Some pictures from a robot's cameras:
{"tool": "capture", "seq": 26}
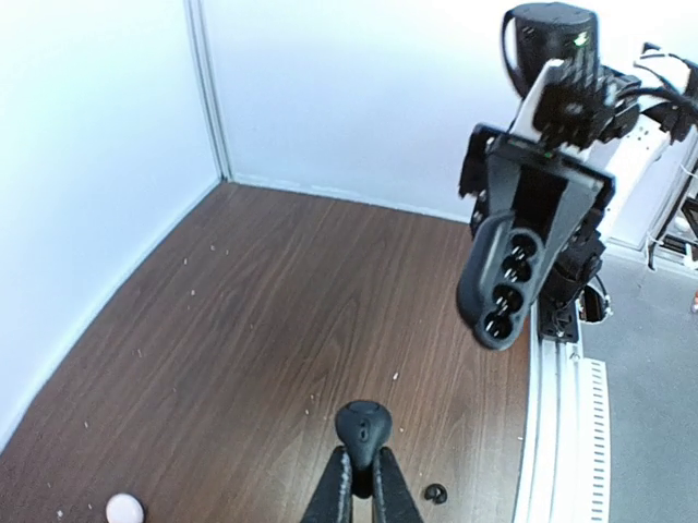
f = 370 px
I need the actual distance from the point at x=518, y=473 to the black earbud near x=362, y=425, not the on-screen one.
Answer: Approximately 395 mm.
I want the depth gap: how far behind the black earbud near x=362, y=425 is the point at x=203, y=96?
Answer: 632 mm behind.
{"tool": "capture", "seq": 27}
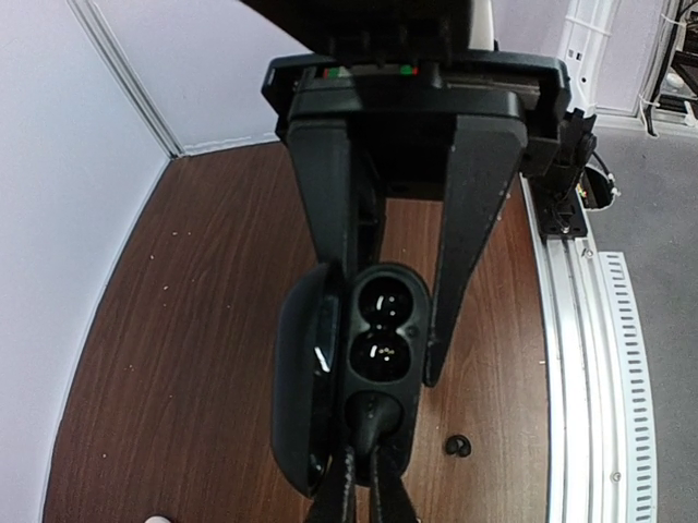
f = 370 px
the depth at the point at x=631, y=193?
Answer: Around 446 mm.
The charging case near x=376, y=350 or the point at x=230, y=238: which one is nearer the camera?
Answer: The charging case near x=376, y=350 is closer to the camera.
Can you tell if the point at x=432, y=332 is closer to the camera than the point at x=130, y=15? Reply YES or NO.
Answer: YES
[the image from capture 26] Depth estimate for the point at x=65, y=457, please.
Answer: 355 mm.
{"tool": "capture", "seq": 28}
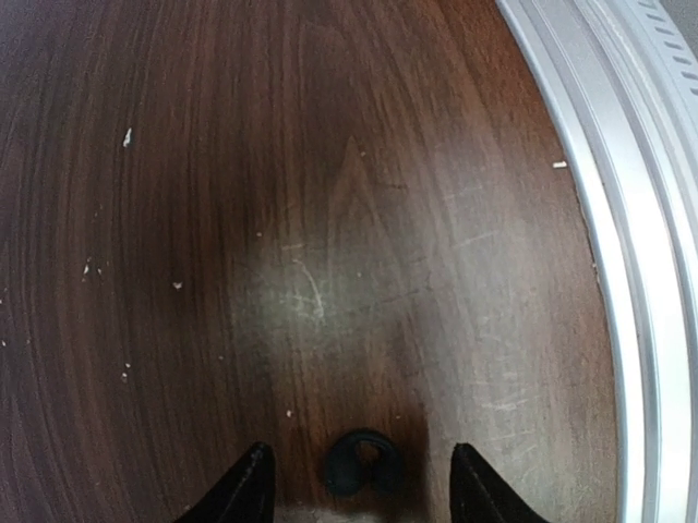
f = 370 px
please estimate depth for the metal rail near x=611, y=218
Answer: Depth: 121 mm.
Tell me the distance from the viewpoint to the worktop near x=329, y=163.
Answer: Roughly 129 mm from the viewpoint.
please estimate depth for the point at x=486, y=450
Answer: 110 mm, roughly.
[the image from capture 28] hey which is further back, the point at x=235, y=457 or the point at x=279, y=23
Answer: My answer is the point at x=279, y=23.
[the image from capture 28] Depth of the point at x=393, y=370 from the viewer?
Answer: The point at x=393, y=370 sits about 117 mm away.
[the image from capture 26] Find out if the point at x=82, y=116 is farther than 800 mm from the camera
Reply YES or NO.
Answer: NO
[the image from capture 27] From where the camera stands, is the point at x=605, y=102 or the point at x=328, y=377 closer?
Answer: Should be the point at x=328, y=377.
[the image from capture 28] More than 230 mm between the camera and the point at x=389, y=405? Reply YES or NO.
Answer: NO
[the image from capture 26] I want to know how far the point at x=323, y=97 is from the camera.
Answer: It's 675 mm away.
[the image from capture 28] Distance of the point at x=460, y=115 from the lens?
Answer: Close to 130 mm.
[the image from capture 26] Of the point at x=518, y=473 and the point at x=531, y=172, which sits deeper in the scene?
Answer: That's the point at x=518, y=473.
